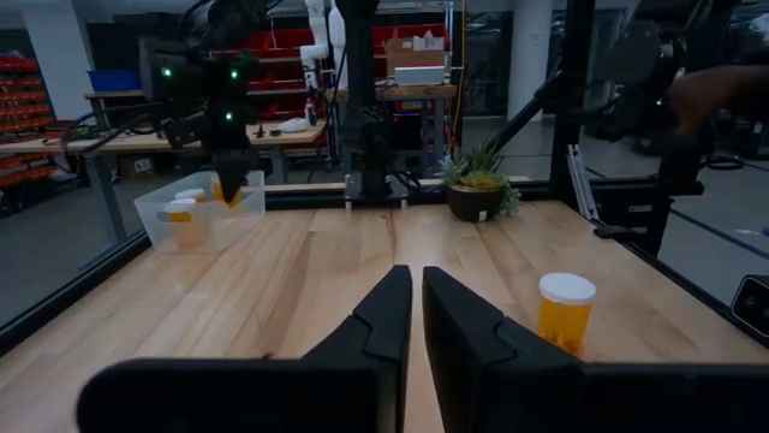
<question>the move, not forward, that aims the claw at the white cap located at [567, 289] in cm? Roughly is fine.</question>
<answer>15cm right, 12cm down</answer>
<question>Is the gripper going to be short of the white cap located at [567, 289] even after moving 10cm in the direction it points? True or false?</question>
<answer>true</answer>
